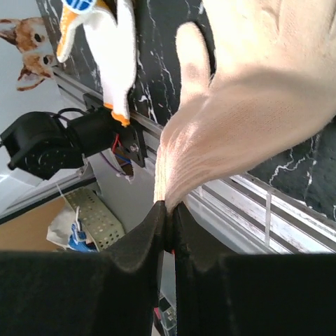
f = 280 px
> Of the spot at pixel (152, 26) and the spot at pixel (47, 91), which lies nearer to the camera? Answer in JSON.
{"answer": "spot at pixel (152, 26)"}
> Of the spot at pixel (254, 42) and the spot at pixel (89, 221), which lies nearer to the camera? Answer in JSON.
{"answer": "spot at pixel (254, 42)"}
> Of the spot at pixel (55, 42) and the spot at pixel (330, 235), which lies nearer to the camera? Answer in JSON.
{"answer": "spot at pixel (330, 235)"}
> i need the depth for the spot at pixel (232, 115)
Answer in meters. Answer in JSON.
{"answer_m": 0.139}
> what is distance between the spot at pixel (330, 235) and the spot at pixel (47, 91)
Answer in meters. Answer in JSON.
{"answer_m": 0.672}
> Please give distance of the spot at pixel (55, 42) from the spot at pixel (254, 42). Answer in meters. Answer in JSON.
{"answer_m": 0.498}
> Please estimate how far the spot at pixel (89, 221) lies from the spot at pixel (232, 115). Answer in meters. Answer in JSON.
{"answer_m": 0.681}
